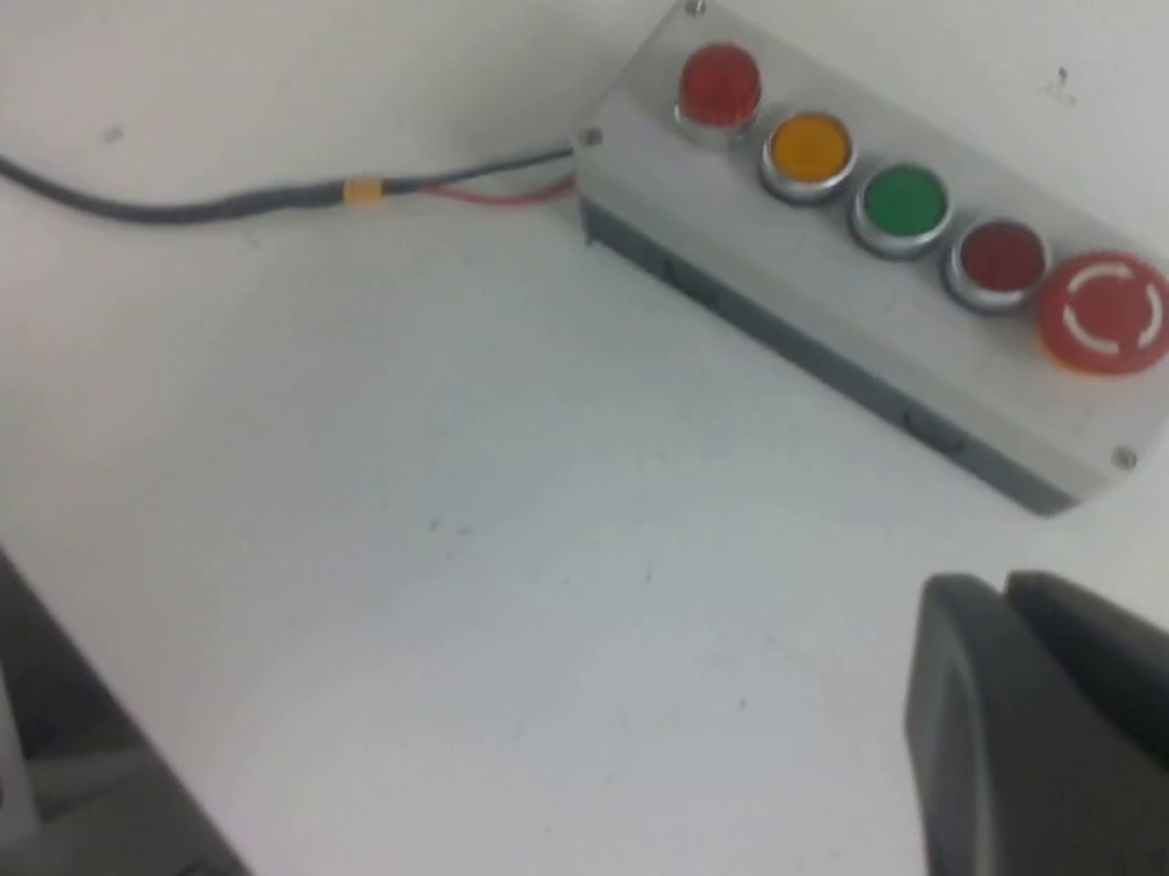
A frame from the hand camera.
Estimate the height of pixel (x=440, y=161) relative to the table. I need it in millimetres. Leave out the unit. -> 0
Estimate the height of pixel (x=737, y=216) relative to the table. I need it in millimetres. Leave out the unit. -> 66
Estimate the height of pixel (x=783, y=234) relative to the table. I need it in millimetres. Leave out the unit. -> 66
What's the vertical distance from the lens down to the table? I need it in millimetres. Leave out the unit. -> 395
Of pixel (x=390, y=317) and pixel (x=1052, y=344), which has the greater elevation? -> pixel (x=1052, y=344)
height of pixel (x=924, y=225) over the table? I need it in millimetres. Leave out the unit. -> 77
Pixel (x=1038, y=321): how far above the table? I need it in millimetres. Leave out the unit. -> 80
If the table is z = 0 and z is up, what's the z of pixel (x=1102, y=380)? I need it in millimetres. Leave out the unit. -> 67
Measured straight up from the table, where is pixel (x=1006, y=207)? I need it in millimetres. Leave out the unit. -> 68
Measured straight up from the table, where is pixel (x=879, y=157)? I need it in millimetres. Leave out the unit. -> 68
